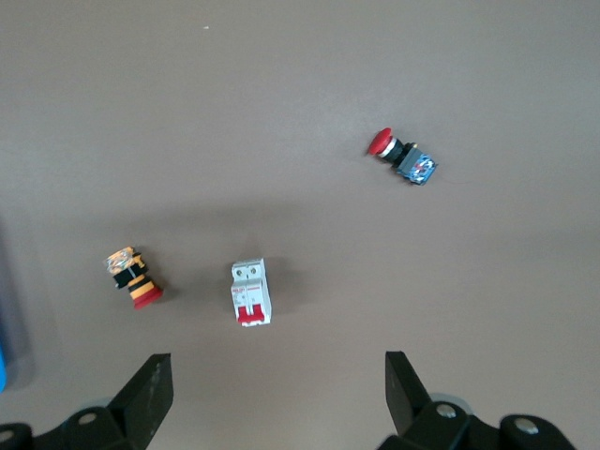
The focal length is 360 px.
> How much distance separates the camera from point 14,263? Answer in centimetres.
47.5 centimetres
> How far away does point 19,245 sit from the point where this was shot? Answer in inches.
18.6 inches
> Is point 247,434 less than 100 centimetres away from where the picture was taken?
Yes
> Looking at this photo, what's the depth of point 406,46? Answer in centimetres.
43.8 centimetres
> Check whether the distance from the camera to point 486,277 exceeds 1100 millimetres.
No
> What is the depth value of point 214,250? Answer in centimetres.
47.7 centimetres
